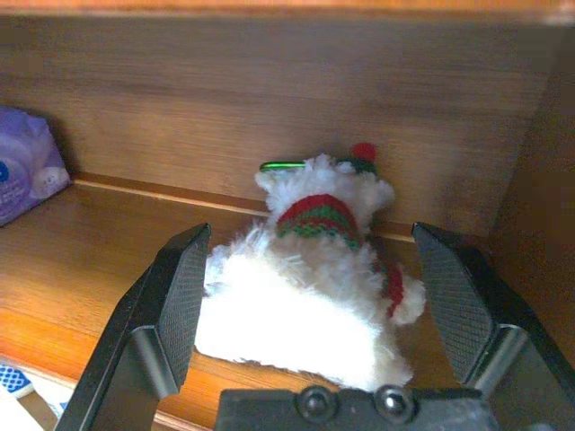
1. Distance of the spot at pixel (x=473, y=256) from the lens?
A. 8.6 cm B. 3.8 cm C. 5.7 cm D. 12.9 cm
A
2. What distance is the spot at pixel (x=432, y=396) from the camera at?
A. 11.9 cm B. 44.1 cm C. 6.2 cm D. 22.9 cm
C
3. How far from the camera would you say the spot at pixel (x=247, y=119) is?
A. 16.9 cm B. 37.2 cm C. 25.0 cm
C
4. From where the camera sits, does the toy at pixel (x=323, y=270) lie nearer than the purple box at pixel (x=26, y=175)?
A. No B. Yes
B
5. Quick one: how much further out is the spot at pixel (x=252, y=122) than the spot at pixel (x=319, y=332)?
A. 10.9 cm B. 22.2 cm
A
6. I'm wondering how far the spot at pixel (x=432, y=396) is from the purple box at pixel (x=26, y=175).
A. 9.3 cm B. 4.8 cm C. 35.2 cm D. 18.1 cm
C
